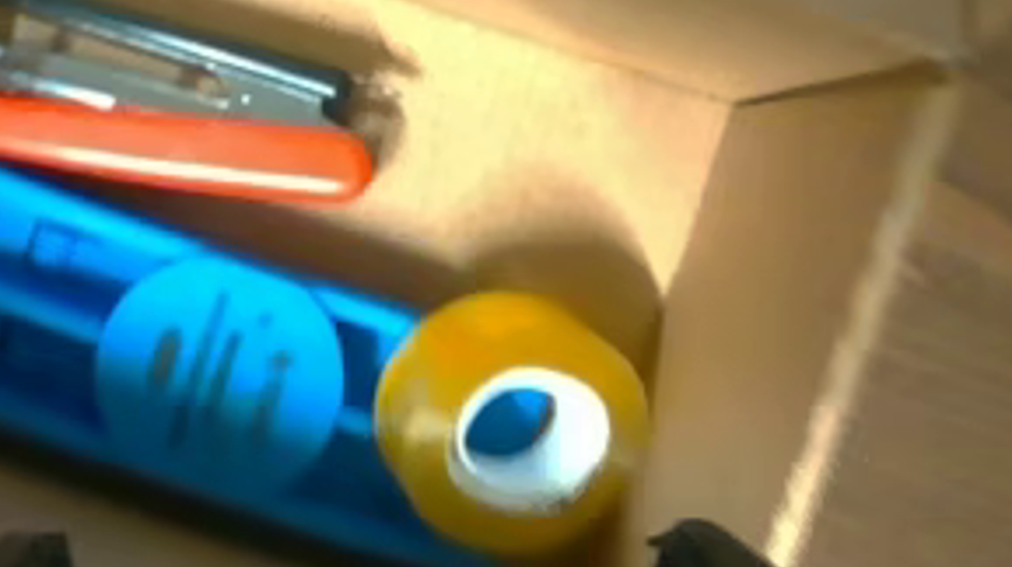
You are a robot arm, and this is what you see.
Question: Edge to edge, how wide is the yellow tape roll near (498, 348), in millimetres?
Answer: My estimate is 58 millimetres.

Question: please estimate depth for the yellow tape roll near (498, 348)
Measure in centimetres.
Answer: It's roughly 23.7 centimetres from the lens.

